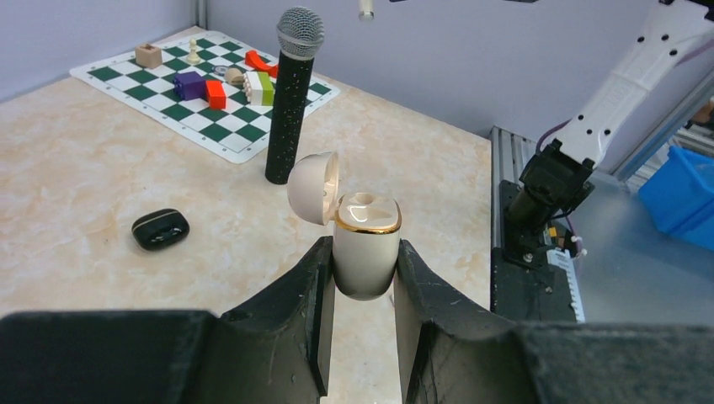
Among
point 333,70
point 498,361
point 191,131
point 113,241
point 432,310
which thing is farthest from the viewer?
point 333,70

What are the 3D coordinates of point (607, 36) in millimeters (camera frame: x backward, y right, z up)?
(-667, 454, 307)

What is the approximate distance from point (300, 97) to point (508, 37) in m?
0.49

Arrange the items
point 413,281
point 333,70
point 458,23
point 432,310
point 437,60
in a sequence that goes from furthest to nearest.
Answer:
point 333,70
point 437,60
point 458,23
point 413,281
point 432,310

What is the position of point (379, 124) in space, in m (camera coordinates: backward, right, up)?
(-0.712, 0.032, 0.152)

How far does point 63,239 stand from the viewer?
375mm

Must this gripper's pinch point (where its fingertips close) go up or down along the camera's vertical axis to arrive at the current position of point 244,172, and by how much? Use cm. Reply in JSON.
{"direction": "up", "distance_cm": 6.1}

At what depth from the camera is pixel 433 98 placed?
825 mm

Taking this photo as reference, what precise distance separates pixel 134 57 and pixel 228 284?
0.51 metres

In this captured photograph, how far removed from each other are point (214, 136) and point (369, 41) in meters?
0.41

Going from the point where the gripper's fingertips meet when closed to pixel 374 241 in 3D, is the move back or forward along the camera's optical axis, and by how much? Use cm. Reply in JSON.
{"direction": "back", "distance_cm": 3.7}

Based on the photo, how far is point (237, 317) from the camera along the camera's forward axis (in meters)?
0.07

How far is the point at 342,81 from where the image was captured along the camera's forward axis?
0.85m

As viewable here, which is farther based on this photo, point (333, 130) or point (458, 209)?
point (333, 130)

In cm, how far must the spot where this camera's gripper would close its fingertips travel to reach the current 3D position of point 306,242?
31.7

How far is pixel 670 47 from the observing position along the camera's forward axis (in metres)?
0.40

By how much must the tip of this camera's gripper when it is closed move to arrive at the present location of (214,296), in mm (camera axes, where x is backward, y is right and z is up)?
(-226, -154, -79)

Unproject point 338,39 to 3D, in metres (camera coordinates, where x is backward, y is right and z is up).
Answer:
(-0.796, -0.052, 0.356)

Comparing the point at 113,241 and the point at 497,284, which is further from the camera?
the point at 497,284

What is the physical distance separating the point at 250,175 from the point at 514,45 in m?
0.57

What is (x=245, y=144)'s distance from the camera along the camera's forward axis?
560 millimetres

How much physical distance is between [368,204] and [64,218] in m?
0.42

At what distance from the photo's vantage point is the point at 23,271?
1.123ft

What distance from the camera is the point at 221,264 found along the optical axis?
0.40 meters

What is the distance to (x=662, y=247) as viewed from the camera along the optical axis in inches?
26.11

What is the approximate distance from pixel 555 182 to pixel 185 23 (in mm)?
821

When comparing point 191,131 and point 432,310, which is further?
point 191,131
